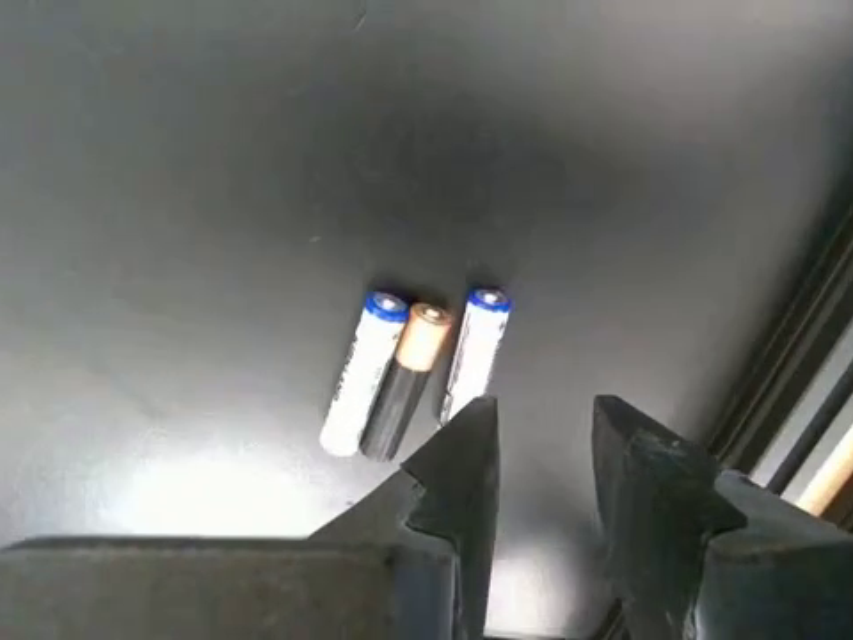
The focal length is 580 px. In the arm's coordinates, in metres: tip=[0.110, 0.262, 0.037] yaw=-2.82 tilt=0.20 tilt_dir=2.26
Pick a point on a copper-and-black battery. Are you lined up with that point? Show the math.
Copper-and-black battery: at (430, 320)
Where the gripper would land: (516, 321)
Error right in the image ≈ -0.021 m
Error up in the image ≈ 0.005 m
Image right, in the arm's axes = (cos(yaw), sin(yaw)) = (cos(-2.82), sin(-2.82)) = (-0.949, -0.316)
Image up, in the arm's axes = (-sin(yaw), cos(yaw)) = (0.316, -0.949)
Move = error right * image right + error up * image up = -0.021 * (-0.949, -0.316) + 0.005 * (0.316, -0.949) = (0.022, 0.002) m
Target = tip + move = (0.110, 0.262) + (0.022, 0.002) = (0.132, 0.264) m
Length of the move = sqrt(0.022^2 + 0.002^2) = 0.022 m
Lined up (within 0.02 m)? 0.022 >= 0.02, so no
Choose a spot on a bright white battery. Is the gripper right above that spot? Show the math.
Bright white battery: at (386, 310)
Where the gripper would land: (516, 321)
Error right in the image ≈ -0.030 m
Error up in the image ≈ 0.008 m
Image right, in the arm's axes = (cos(yaw), sin(yaw)) = (cos(-2.82), sin(-2.82)) = (-0.949, -0.316)
Image up, in the arm's axes = (-sin(yaw), cos(yaw)) = (0.316, -0.949)
Move = error right * image right + error up * image up = -0.030 * (-0.949, -0.316) + 0.008 * (0.316, -0.949) = (0.031, 0.002) m
Target = tip + move = (0.110, 0.262) + (0.031, 0.002) = (0.141, 0.264) m
Length of the move = sqrt(0.031^2 + 0.002^2) = 0.031 m
Lined up (within 0.02 m)? 0.031 >= 0.02, so no
